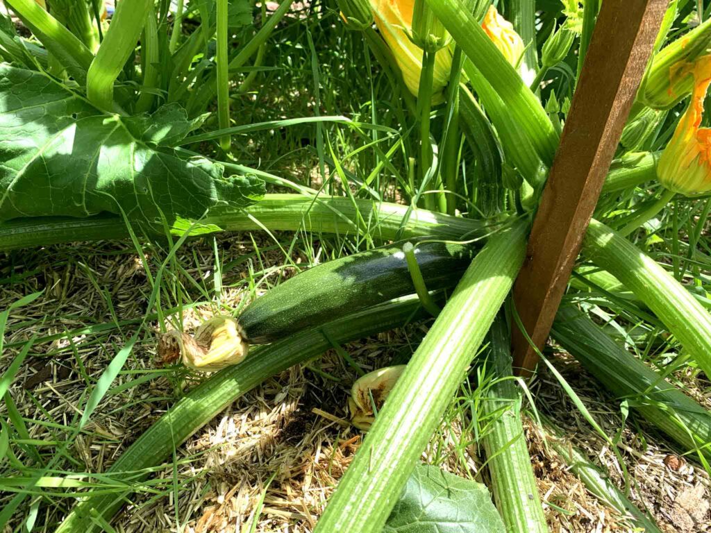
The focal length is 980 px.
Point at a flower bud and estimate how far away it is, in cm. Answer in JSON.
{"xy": [205, 345], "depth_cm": 74.8}
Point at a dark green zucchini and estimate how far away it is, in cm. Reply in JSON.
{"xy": [348, 287], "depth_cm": 77.2}
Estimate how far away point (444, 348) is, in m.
0.673
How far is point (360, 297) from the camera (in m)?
0.774
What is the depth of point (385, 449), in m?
0.626
